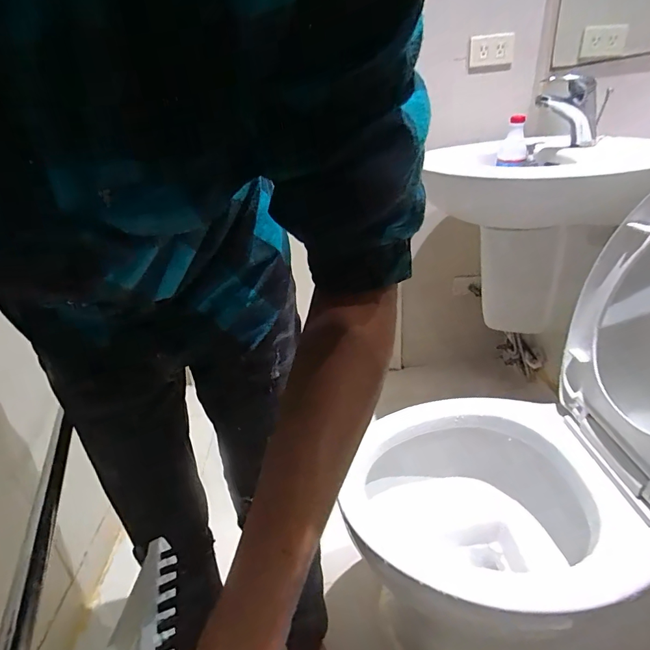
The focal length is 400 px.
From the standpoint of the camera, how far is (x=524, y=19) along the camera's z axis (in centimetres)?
106.9

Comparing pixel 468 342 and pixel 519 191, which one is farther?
pixel 468 342

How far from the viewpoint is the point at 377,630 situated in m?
0.769

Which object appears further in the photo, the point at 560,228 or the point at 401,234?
the point at 560,228

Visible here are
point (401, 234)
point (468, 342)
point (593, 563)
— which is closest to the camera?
point (401, 234)

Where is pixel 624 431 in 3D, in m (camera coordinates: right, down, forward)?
(0.428, 0.153, 0.578)

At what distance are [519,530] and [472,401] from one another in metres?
0.243

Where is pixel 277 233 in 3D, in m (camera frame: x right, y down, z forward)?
(-0.052, -0.101, 0.442)

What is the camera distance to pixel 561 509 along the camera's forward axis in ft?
2.215

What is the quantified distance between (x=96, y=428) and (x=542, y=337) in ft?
4.052

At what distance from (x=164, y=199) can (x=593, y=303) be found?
2.190 feet

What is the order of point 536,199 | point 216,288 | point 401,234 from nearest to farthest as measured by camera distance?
1. point 401,234
2. point 216,288
3. point 536,199

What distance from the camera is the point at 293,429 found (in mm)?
227

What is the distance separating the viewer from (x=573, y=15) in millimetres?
1036

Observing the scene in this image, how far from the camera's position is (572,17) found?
1036mm

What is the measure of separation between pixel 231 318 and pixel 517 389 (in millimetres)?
1217

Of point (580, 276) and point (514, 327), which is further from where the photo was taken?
point (514, 327)

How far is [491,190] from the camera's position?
104.8cm

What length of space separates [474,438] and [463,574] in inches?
10.21

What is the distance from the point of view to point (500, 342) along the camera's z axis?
1444 millimetres

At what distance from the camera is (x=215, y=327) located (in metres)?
0.426

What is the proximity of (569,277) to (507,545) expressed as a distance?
566 millimetres

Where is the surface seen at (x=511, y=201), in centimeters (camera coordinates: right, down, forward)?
(46.6, -30.7, 100.8)
